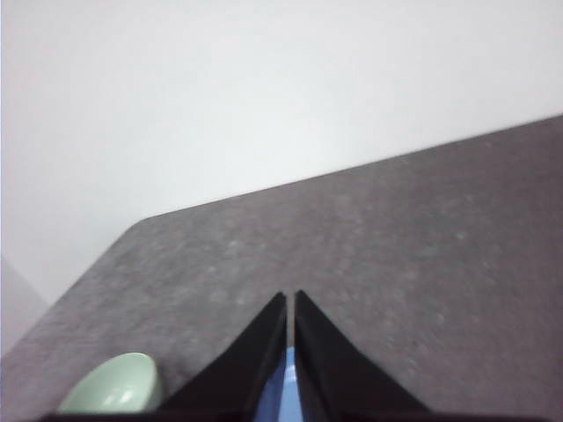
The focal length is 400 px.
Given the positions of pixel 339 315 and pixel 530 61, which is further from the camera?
pixel 530 61

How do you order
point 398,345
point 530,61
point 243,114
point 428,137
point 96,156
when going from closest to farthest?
point 398,345 → point 530,61 → point 428,137 → point 243,114 → point 96,156

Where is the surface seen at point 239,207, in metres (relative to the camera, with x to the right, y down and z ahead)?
(-0.109, -0.006, 0.886)

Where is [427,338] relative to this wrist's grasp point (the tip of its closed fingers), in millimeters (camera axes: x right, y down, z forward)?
(143, 104, 289)

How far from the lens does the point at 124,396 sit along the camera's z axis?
52.6cm

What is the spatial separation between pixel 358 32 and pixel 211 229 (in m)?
0.48

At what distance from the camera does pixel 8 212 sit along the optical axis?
1224 mm

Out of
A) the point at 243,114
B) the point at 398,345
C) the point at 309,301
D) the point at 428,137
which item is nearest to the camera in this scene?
the point at 309,301

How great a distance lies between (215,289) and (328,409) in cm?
60.2

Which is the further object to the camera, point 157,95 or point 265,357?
point 157,95

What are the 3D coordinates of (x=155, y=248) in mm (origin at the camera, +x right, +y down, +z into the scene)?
(-298, 86, 889)

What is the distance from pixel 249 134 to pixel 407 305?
51.4 centimetres

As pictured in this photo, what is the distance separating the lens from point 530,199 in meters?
0.52

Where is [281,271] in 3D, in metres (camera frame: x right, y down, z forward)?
(-0.010, 0.096, 0.616)

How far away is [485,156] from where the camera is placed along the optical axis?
0.65m

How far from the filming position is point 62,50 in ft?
2.77

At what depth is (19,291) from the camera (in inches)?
52.37

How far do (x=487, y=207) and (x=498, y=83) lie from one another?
0.790 ft

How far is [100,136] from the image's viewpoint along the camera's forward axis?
94.3 cm

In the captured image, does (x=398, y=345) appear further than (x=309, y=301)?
Yes

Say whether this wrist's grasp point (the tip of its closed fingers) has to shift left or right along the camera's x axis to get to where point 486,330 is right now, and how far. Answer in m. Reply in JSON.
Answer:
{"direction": "right", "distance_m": 0.194}

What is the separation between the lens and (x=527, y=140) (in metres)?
0.63

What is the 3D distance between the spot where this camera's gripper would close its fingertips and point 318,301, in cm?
41.6

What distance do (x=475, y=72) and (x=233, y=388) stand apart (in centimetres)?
70.7

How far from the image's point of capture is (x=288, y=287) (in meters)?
0.58

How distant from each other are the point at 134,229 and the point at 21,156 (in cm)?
35.5

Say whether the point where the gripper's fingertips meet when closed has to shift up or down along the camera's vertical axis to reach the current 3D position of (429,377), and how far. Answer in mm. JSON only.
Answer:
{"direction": "down", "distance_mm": 130}
